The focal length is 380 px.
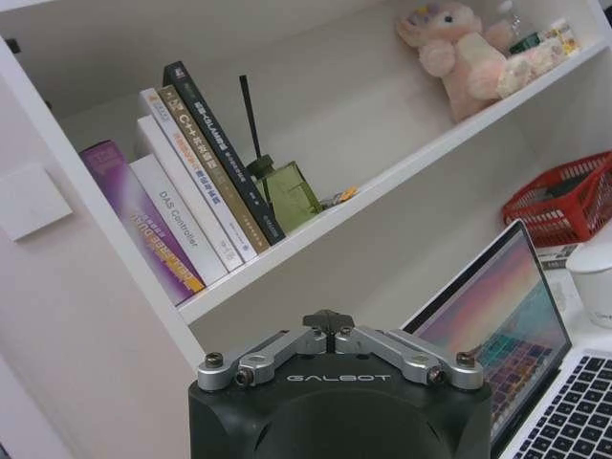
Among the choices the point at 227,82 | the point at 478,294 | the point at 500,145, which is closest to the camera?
the point at 478,294

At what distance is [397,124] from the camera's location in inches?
32.48

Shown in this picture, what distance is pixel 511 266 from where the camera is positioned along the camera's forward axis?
0.463m

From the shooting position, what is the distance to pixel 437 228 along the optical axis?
32.58 inches

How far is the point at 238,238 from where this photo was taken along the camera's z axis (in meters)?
0.464

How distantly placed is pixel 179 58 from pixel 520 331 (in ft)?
2.064

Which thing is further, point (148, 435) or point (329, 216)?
point (148, 435)

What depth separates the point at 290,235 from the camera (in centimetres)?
47.6

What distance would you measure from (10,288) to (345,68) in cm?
70.7

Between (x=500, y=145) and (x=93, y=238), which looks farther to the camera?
(x=500, y=145)

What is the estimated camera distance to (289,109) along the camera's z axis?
72.6cm

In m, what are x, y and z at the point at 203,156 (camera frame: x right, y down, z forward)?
(-0.128, -0.096, 0.460)

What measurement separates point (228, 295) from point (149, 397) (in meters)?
0.298

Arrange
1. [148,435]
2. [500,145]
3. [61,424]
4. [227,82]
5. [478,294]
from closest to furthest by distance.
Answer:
[478,294], [61,424], [148,435], [227,82], [500,145]

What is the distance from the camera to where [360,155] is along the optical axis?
0.776m

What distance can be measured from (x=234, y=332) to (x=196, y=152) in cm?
31.5

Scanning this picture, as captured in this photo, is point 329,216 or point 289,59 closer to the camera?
point 329,216

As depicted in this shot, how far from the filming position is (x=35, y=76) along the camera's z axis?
1.489ft

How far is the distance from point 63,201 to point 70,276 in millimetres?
113

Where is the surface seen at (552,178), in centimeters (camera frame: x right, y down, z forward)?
(63.2, -14.8, 96.7)

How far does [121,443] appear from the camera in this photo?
552 millimetres

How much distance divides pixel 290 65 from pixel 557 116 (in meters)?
0.661

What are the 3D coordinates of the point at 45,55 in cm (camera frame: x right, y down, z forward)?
(-30.4, -20.8, 43.3)
